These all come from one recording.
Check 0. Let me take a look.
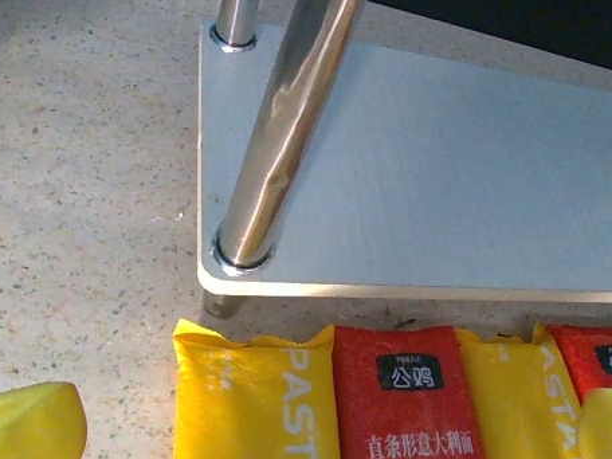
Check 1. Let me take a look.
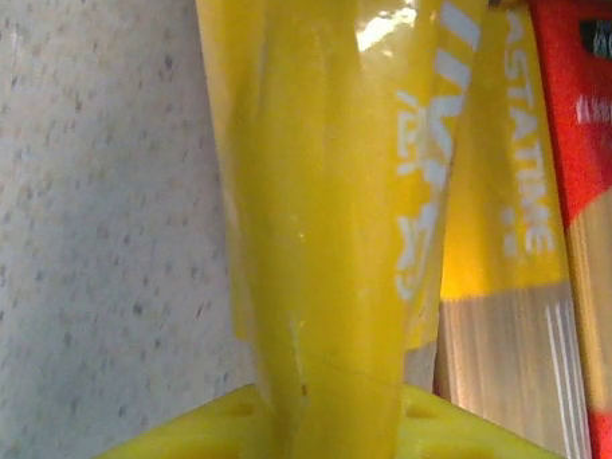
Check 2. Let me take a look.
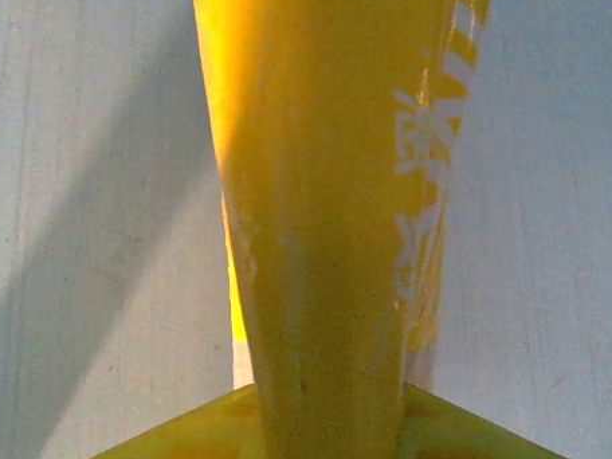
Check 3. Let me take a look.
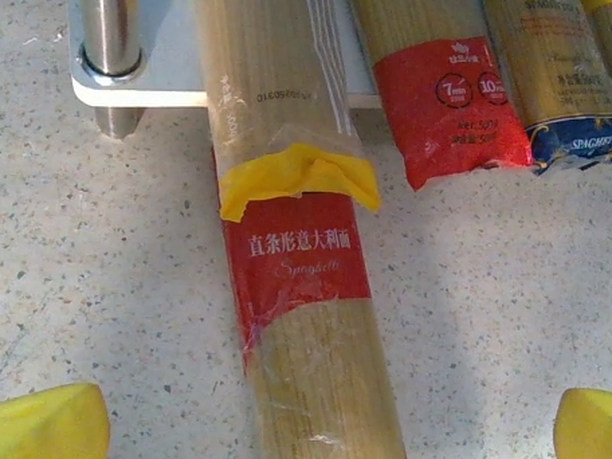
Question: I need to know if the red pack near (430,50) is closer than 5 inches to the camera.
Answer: nope

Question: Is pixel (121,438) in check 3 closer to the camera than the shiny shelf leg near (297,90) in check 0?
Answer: nope

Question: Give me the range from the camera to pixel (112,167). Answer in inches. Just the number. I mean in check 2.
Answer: 5.4

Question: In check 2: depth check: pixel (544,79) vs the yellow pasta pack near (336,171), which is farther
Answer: pixel (544,79)

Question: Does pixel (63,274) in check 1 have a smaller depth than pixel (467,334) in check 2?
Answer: nope

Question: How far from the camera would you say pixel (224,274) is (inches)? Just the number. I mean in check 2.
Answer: 5.5

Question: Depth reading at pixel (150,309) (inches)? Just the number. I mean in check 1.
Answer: 8.5

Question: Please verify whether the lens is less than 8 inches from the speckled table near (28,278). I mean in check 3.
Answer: nope

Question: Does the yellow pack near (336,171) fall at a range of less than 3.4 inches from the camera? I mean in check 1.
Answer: yep

